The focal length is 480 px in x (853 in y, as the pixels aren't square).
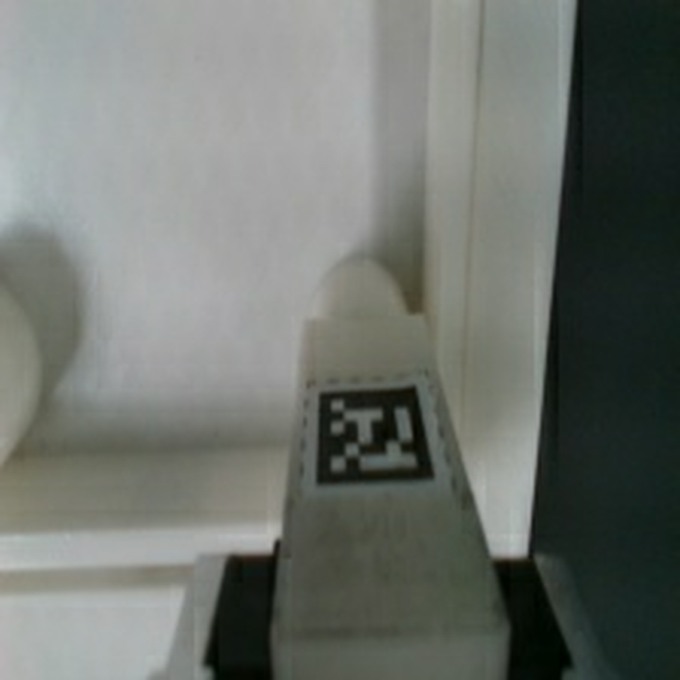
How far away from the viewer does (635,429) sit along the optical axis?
160 mm

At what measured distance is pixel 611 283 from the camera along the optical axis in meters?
0.15

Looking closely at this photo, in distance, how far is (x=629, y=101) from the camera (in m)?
0.14

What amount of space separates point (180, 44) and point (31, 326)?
0.07m

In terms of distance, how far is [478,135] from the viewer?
111 millimetres

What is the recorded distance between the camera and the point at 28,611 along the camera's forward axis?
13.4 cm

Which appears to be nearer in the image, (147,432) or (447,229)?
(447,229)

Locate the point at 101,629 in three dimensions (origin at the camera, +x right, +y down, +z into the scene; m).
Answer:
(-0.069, 0.047, 0.136)

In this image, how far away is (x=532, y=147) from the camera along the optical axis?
0.11 meters

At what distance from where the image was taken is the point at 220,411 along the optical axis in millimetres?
152

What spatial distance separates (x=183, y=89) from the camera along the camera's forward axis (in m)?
0.13

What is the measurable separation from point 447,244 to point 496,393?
0.088 feet

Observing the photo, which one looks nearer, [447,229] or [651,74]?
[447,229]

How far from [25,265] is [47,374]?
0.02 meters

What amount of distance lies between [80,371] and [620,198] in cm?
16.6

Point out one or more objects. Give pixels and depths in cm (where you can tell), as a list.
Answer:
- panel [183,183]: 13.7 cm
- leg [371,444]

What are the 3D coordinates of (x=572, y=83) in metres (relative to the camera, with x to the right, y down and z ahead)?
(0.064, -0.040, 0.136)

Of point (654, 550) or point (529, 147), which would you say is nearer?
point (529, 147)
